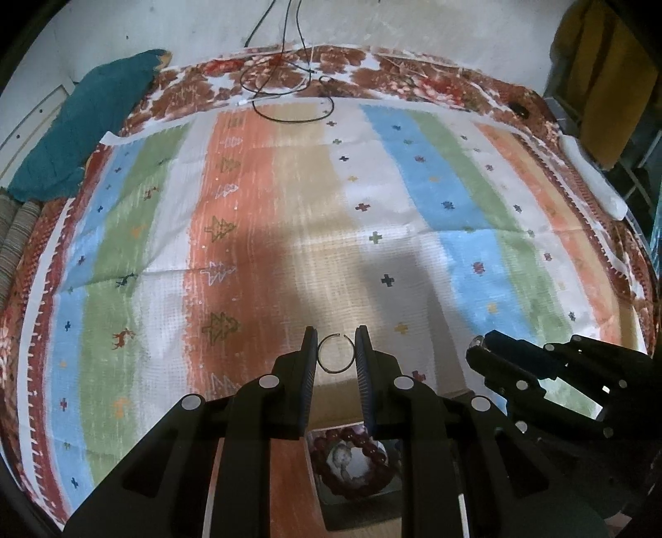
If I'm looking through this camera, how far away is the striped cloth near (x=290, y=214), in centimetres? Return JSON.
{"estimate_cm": 32.8}
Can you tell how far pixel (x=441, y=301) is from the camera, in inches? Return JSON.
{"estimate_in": 11.2}
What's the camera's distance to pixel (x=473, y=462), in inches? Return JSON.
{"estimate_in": 1.9}
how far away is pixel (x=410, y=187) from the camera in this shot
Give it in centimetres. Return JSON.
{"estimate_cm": 37.8}
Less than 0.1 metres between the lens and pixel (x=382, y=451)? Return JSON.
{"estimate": false}
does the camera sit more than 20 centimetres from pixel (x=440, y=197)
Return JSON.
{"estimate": true}
